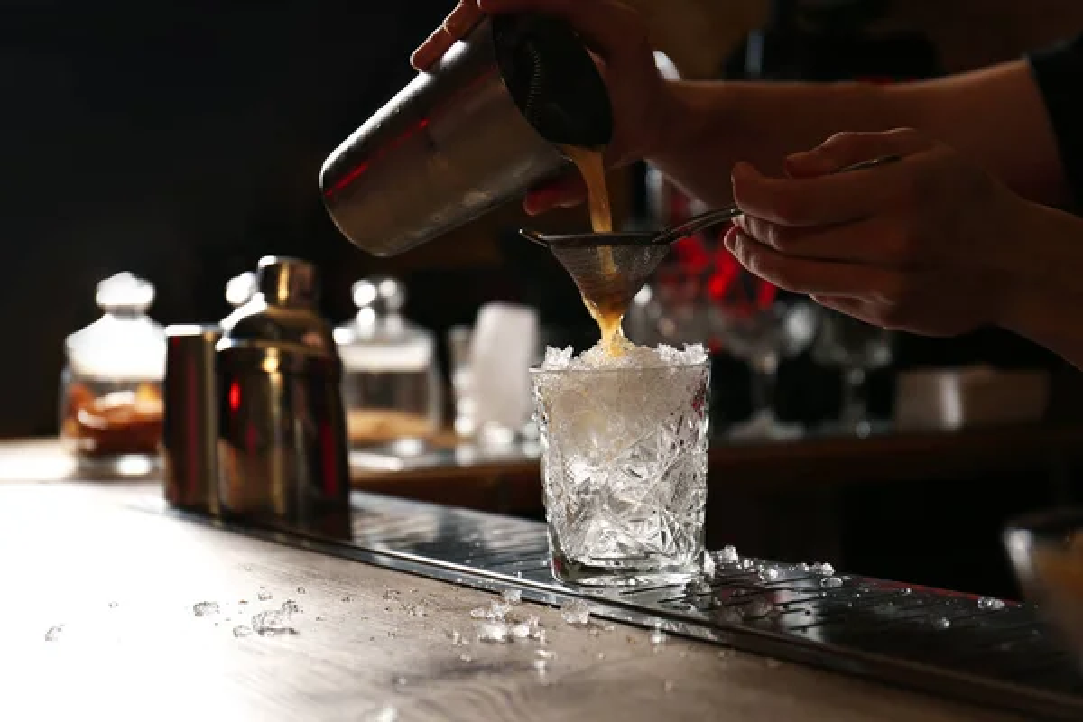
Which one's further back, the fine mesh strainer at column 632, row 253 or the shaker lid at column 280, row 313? The shaker lid
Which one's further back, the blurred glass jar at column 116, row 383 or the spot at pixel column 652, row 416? The blurred glass jar at column 116, row 383
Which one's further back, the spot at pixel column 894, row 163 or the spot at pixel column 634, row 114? The spot at pixel column 634, row 114
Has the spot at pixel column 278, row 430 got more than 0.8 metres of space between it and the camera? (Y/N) Y
